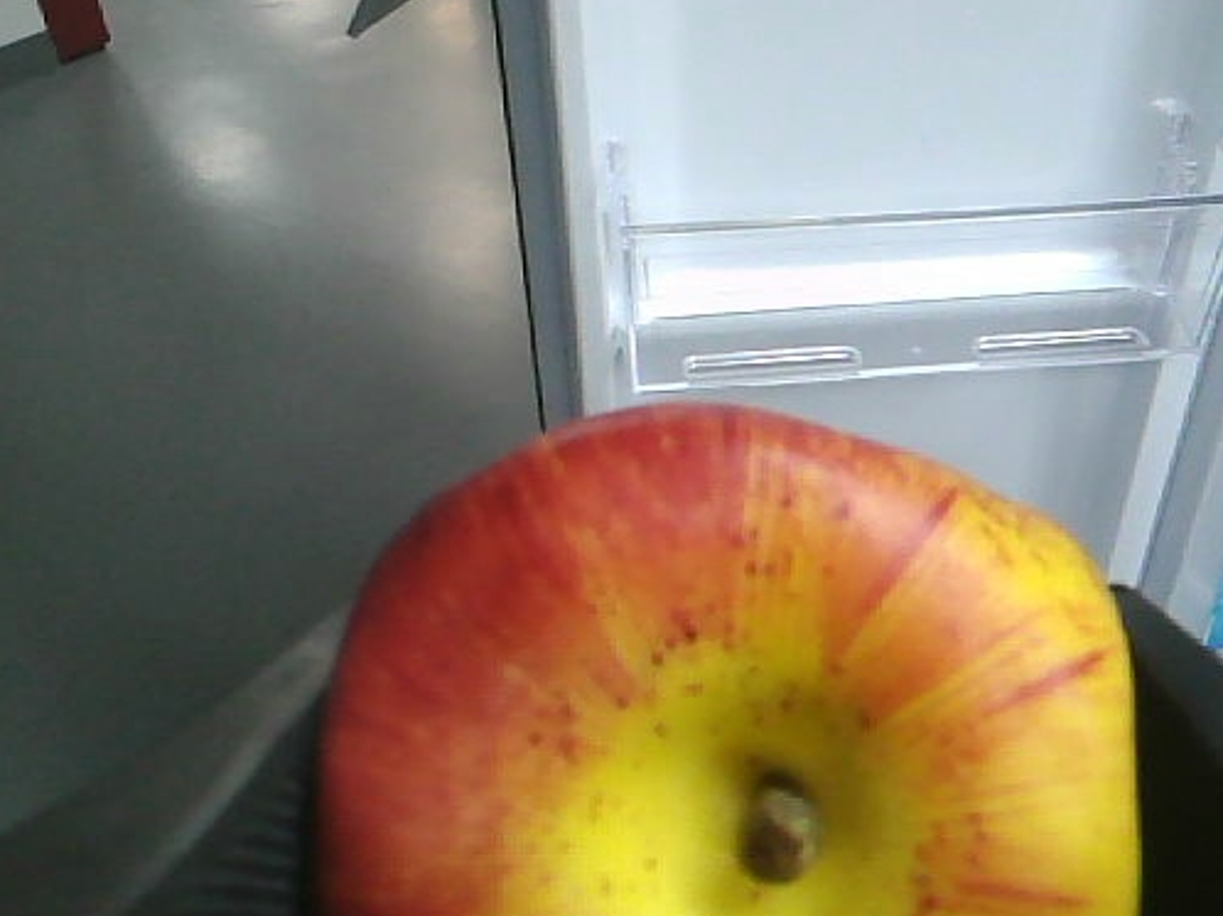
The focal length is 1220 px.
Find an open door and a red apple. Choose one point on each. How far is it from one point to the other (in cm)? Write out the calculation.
Open door: at (909, 35), depth ≈ 55.8 cm
Red apple: at (725, 720), depth ≈ 8.8 cm
Offset across the image ≈ 18.7 cm
Depth offset = 55.8 - 8.8 = 47.0 cm
Total distance = √(offset across the image² + depth offset²) = √(18.7² + 47.0²) = 50.6 cm
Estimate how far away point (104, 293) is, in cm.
264.9
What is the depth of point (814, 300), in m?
0.587
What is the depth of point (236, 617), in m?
1.874
